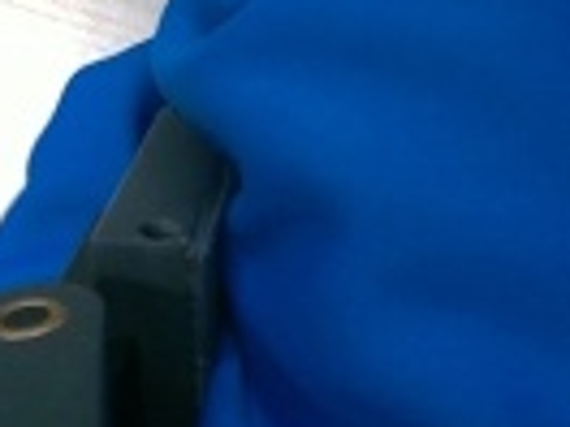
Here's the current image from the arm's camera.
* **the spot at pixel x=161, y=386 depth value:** 0.075 m
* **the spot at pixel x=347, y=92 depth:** 0.072 m
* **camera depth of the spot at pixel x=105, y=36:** 0.129 m
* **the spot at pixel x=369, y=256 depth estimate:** 0.068 m
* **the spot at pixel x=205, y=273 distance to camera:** 0.074 m
